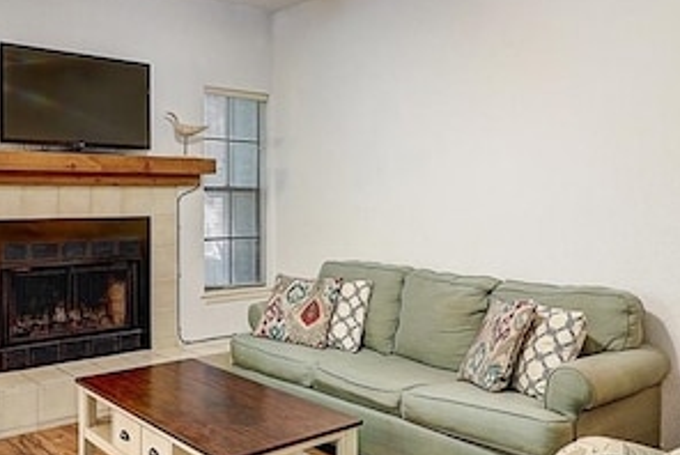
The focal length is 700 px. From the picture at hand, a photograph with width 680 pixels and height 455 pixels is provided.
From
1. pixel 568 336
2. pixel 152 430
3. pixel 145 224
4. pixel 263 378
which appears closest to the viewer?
pixel 152 430

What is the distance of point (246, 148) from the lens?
5301 millimetres

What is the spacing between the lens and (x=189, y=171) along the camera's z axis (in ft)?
15.1

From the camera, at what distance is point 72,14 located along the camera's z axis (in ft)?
13.8

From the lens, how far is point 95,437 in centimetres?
293

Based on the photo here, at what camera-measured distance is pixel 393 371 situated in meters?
3.49

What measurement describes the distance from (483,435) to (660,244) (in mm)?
1222

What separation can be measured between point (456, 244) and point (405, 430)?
1.30 m

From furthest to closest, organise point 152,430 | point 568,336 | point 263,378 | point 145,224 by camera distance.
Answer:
point 145,224 → point 263,378 → point 568,336 → point 152,430

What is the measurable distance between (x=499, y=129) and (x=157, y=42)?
2341 mm

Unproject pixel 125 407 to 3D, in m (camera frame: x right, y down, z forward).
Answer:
(-0.83, 0.69, 2.64)

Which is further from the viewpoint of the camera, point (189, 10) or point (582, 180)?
point (189, 10)

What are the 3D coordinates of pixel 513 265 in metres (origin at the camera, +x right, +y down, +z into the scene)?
(0.91, 0.20, 3.82)

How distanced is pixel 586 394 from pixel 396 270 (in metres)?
1.58

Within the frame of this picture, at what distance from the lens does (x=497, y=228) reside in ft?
12.7

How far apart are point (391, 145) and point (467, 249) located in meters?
0.84

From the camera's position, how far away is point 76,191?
4225 millimetres

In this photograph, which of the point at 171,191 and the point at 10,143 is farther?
the point at 171,191

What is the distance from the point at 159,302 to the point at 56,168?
1148 mm

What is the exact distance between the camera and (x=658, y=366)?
313 centimetres

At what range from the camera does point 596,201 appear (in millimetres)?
3481

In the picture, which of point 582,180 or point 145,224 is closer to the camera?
point 582,180

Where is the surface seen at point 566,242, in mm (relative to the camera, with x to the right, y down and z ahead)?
(1114, 72, 3601)
